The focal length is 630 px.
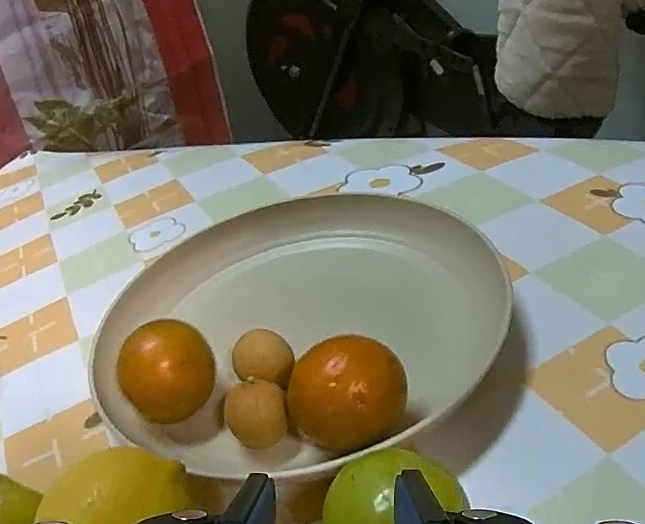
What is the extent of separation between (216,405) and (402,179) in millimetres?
220

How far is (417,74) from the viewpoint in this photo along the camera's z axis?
1243 mm

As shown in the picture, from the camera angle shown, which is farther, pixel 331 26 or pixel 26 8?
pixel 331 26

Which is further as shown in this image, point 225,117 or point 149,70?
point 225,117

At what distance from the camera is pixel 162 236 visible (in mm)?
431

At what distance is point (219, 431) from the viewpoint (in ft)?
0.866

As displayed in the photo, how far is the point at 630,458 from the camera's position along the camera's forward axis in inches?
8.37

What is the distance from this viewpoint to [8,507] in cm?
20.1

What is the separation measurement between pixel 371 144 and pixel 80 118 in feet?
2.493

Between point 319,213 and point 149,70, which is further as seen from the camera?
point 149,70

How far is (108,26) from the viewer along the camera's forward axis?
1041 mm

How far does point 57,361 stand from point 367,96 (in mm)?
1087

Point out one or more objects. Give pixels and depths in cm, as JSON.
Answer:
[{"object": "cream plate", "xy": [364, 246], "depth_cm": 34.9}, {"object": "lemon", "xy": [117, 488], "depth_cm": 18.8}, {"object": "green apple", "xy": [364, 509], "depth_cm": 17.8}]

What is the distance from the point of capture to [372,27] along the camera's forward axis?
1.194 meters

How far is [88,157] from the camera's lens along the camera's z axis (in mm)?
618

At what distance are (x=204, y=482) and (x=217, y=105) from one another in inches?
43.98

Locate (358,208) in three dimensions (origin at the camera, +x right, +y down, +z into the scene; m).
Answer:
(0.020, -0.030, 0.358)

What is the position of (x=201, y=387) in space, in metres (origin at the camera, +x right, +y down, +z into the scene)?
(-0.051, 0.052, 0.259)
